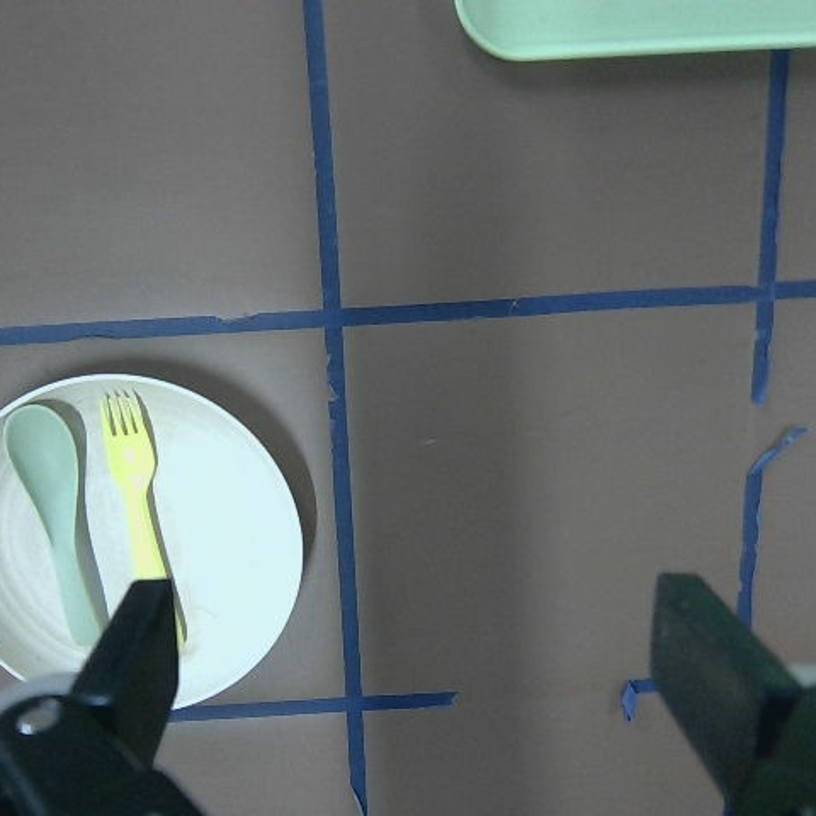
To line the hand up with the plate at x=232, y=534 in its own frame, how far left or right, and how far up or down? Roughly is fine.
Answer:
0.09m left and 0.10m down
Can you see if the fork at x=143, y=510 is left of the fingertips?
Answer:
yes
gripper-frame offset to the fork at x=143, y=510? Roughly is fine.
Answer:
0.14m left, 0.08m down and 0.28m forward
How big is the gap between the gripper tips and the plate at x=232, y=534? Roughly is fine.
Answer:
0.31m
